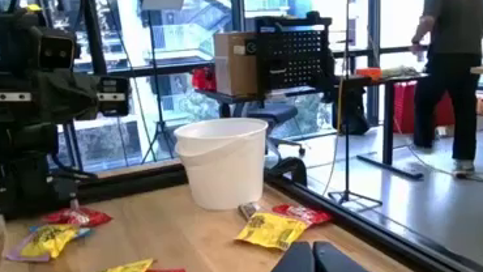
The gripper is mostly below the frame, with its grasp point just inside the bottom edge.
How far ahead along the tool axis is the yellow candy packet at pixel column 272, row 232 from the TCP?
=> 389 mm
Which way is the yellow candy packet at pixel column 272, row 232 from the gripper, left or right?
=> left
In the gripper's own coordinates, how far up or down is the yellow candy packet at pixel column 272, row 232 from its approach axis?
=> down: 186 mm
